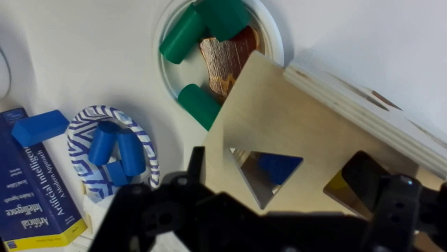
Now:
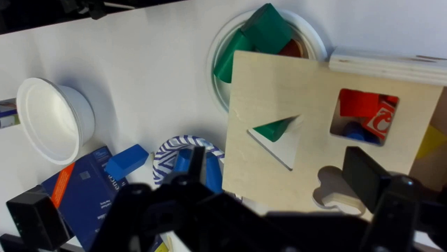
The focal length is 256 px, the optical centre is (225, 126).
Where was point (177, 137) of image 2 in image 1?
[94, 106]
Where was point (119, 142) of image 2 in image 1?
[37, 104]
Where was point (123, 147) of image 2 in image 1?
[40, 111]
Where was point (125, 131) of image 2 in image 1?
[44, 94]
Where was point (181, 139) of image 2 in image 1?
[98, 109]
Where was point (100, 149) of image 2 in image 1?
[14, 111]
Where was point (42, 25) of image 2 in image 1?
out of view
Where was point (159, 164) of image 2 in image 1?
[75, 134]
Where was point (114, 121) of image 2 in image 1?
[32, 82]
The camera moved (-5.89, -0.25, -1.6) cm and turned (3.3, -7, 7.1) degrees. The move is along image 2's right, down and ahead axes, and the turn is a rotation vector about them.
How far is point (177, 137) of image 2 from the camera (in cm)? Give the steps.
Same point in image 1: (94, 106)
Lens distortion: small
With the camera's turn undone = (94, 106) rotated by (-3.3, 7, -7.1) degrees = (131, 135)
Shift in x = 131 - 177 = -46 px
Pixels from centre = 131 - 225 = -94 px
Depth = (focal length × move right - pixels from centre × move ahead) / shift = (256 × (-5.89) - (-94) × (-1.6)) / (-46) = (-1507.84 - 150.4) / (-46) = -1658.24 / (-46) = 36.0 cm
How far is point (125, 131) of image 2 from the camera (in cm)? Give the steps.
Same point in image 1: (44, 94)
Lens distortion: small
With the camera's turn undone = (44, 94) rotated by (-3.3, 7, -7.1) degrees = (86, 130)
Shift in x = 86 - 125 = -39 px
Pixels from centre = 86 - 225 = -139 px
Depth = (focal length × move right - pixels from centre × move ahead) / shift = (256 × (-5.89) - (-139) × (-1.6)) / (-39) = (-1507.84 - 222.4) / (-39) = -1730.24 / (-39) = 44.4 cm
